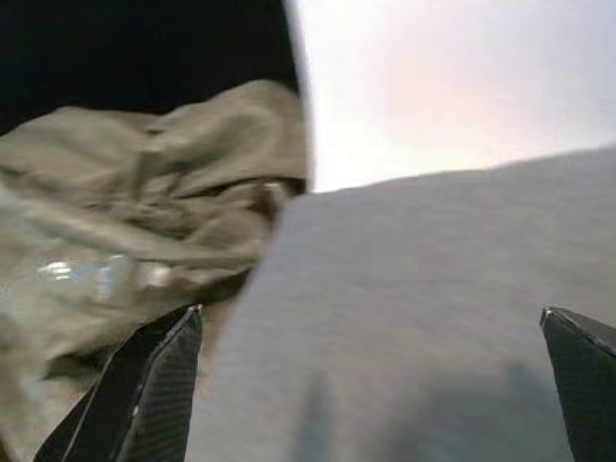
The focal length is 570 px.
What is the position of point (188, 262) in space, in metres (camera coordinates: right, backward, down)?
(-0.101, -0.488, 0.026)

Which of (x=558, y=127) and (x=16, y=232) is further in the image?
(x=16, y=232)

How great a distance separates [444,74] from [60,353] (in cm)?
39.8

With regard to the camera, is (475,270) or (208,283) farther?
(208,283)

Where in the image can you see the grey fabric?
(510,386)

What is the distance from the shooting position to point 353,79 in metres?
0.37

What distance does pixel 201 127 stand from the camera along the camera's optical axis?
54.2 centimetres

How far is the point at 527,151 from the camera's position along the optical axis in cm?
32.9

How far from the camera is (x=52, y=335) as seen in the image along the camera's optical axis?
0.50 metres

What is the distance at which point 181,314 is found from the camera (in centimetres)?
10.2

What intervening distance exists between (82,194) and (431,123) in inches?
12.89

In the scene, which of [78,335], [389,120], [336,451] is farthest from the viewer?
[78,335]

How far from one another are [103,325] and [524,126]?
1.237 ft

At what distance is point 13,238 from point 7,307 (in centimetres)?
6.1

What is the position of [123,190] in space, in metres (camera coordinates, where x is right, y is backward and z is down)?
(-0.173, -0.545, -0.038)

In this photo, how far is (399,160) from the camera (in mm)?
370

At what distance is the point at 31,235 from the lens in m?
0.51

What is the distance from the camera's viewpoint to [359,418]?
27.2 centimetres
